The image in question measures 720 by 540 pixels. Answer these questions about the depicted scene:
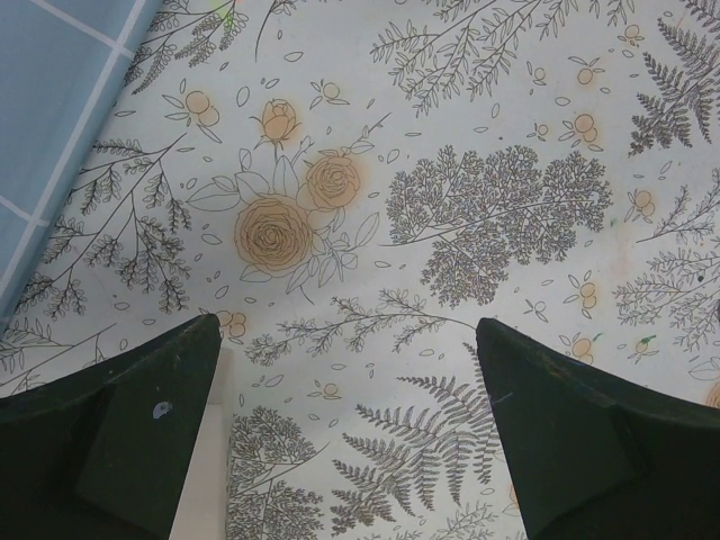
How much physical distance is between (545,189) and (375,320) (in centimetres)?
11.9

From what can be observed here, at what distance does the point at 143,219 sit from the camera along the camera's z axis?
0.704 feet

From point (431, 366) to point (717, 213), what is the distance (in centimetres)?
19.8

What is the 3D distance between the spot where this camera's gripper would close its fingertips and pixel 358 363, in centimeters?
10.5

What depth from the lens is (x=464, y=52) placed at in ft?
0.725

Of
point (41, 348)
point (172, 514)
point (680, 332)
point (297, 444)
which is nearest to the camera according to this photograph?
point (172, 514)

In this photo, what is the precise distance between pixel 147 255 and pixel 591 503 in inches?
8.15

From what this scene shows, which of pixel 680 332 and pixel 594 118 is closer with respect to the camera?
pixel 594 118

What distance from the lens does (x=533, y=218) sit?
247 mm

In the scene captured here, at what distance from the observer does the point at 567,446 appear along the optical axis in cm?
8.9

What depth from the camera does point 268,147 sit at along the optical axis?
21.6 cm

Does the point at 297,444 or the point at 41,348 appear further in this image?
the point at 297,444

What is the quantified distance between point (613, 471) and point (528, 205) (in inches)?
7.62

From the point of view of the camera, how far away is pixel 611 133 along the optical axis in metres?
0.243

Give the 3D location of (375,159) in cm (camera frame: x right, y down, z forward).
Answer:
(1.2, -5.9, 22.6)

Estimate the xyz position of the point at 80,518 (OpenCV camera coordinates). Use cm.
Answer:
(-4.7, 4.3, 7.6)

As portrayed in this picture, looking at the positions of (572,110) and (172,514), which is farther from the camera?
(572,110)

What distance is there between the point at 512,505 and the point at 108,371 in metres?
0.284

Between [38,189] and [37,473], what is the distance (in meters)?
0.167

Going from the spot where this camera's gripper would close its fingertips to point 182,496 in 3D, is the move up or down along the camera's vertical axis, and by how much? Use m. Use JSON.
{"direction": "down", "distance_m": 0.078}

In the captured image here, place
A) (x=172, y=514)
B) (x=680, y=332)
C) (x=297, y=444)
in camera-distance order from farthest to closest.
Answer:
1. (x=680, y=332)
2. (x=297, y=444)
3. (x=172, y=514)

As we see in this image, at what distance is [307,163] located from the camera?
0.221m

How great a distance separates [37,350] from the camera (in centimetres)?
22.0

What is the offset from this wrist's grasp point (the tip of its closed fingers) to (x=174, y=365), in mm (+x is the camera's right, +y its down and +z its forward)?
(-44, 5, -36)

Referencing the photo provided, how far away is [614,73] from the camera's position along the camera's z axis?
0.774 feet

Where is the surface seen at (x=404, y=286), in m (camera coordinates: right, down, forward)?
(0.029, 0.007, 0.243)

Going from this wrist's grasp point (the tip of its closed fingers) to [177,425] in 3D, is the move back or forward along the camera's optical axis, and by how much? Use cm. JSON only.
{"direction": "back", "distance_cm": 3.4}
